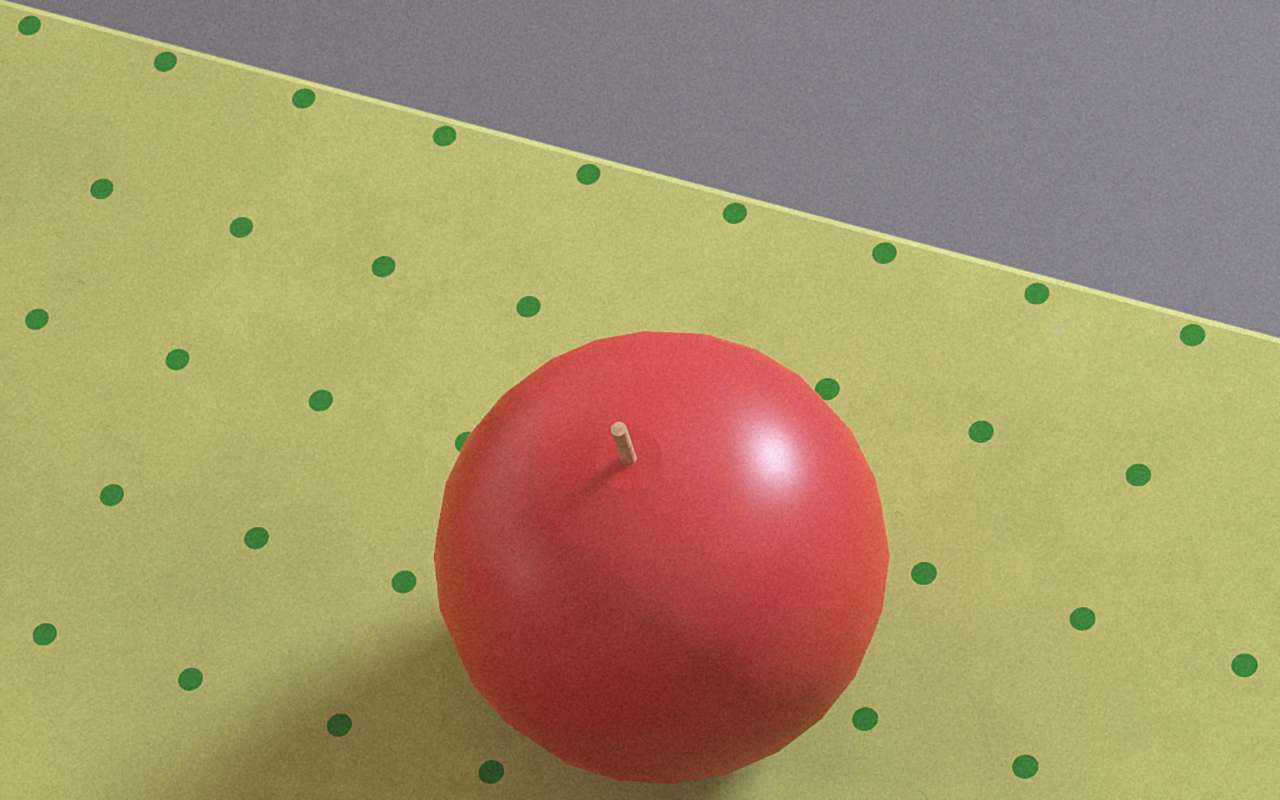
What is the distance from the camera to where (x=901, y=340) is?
0.876 metres

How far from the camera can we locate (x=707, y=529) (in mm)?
789

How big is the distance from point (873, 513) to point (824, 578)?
1.9cm

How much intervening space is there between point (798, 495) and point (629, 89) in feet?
3.250

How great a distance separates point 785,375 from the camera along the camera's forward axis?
32.07 inches

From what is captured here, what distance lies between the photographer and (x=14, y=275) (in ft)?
2.992

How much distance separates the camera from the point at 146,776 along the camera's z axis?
858mm

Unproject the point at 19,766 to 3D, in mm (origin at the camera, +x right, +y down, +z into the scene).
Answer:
(-108, 64, 863)

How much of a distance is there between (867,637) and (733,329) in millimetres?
88

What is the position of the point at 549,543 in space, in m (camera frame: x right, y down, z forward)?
(-0.014, 0.023, 0.793)

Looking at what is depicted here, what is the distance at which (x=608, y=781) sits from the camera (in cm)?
84.4

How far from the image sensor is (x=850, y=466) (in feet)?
2.654

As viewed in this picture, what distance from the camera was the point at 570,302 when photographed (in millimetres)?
891

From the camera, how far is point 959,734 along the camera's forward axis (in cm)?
83.8

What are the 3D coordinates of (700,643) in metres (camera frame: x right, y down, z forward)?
(0.010, 0.039, 0.790)

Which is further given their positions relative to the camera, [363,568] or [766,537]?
[363,568]

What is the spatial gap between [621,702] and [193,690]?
10.3 centimetres

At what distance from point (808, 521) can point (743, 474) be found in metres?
0.013

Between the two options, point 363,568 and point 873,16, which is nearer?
point 363,568

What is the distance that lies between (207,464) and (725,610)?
0.442 ft

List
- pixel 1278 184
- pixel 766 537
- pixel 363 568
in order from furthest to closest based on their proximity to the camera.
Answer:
1. pixel 1278 184
2. pixel 363 568
3. pixel 766 537

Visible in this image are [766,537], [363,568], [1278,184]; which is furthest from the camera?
[1278,184]

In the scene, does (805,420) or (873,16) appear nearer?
(805,420)
